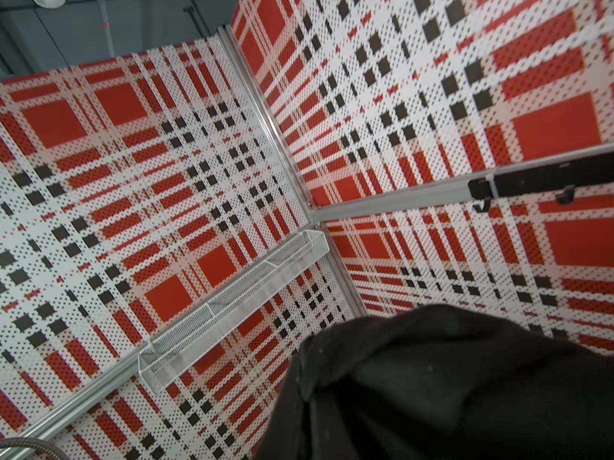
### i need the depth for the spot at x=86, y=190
49.3 cm or so.

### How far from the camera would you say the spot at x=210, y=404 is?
59.5 cm, roughly.

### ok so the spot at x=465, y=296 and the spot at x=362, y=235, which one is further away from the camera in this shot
The spot at x=362, y=235 lies farther out.

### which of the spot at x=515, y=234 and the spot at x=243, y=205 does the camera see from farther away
the spot at x=243, y=205

